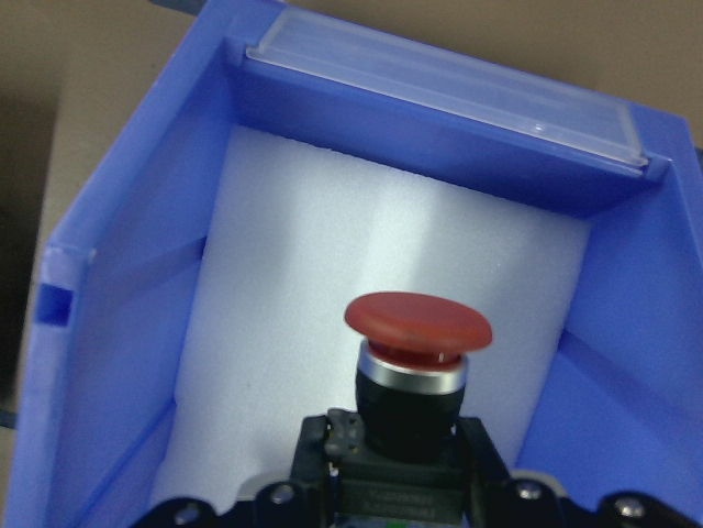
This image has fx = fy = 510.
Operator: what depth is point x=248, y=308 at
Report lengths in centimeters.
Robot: 24.1 centimeters.
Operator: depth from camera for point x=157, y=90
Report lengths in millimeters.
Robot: 163 millimeters.
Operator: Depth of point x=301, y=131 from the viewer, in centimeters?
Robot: 22.1 centimeters.
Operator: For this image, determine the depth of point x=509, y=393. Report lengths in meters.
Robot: 0.248 meters.
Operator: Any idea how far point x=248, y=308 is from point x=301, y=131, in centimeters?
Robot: 8.6 centimeters.
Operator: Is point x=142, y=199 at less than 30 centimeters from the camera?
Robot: Yes.
